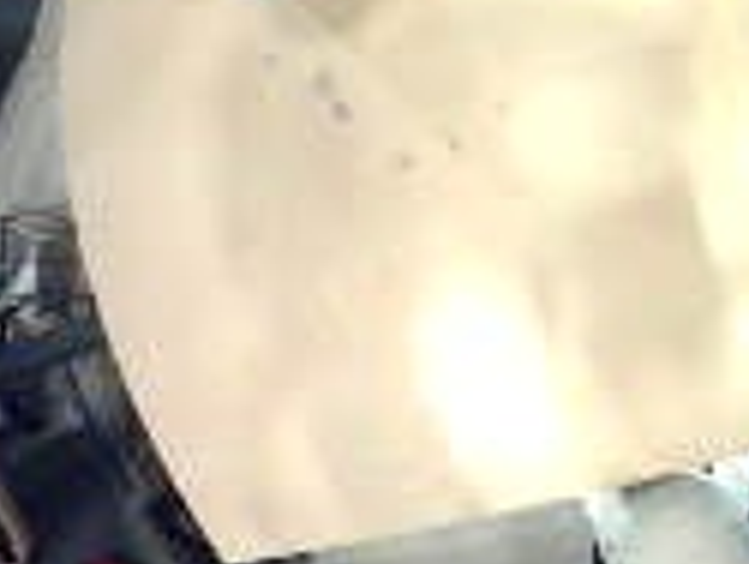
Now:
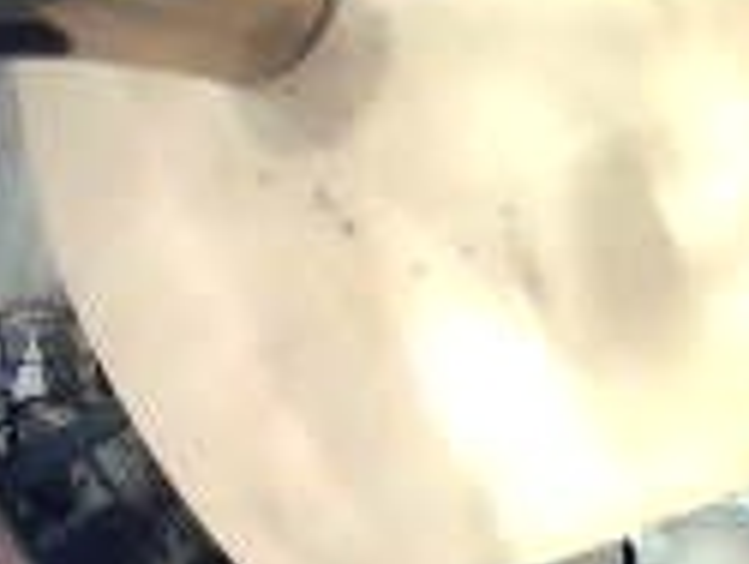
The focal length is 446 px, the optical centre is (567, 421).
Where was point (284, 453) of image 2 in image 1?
[245, 361]
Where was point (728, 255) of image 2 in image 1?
[731, 206]
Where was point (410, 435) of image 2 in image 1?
[373, 355]
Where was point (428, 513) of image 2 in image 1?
[380, 445]
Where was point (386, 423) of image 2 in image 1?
[351, 338]
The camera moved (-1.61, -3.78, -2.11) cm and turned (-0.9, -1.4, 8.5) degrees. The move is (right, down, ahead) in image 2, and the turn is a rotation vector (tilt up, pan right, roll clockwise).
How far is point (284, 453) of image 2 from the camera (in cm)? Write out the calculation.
In image 1: (245, 361)
Lens distortion: too large to triangulate
Depth ≈ 30.8 cm
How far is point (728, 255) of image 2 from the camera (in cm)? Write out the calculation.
In image 1: (731, 206)
Lens distortion: too large to triangulate
Depth ≈ 23.9 cm
